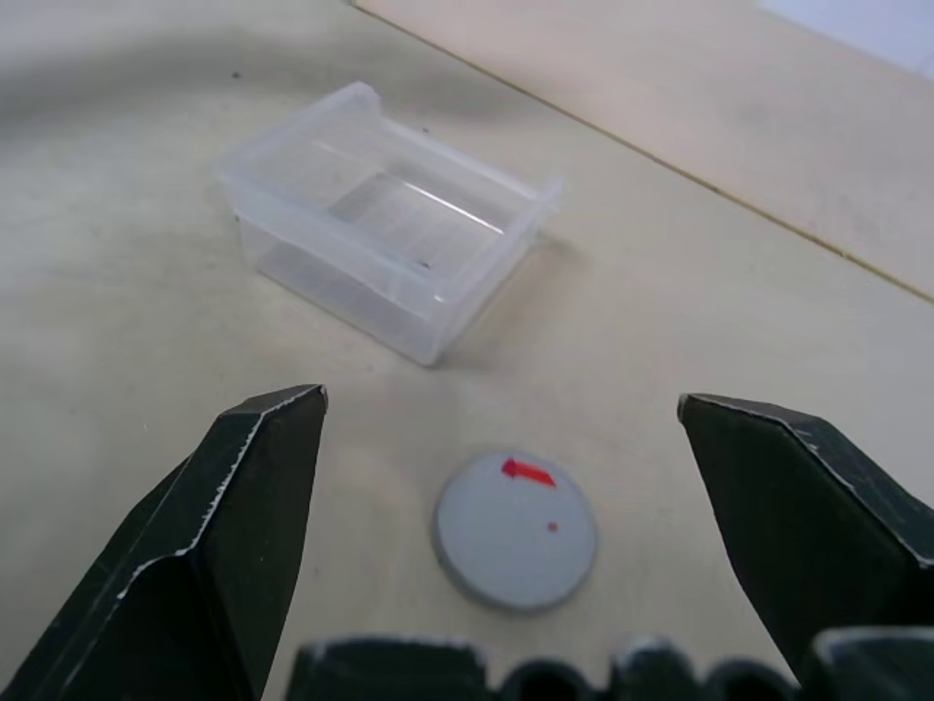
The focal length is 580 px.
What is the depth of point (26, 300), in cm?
19.1
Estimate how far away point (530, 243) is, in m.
0.26
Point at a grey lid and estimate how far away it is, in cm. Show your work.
Position in the image: (514, 522)
Edge pixels: (458, 475), (572, 589)
Size in the image = √((572 − 458)² + (589 − 475)²) = 161 px
Physical size ≈ 4.5 cm
Distance from the camera = focal length × physical size ÷ size in the image = 580 × 4.5 ÷ 161 = 16.2 cm
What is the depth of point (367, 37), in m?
0.37
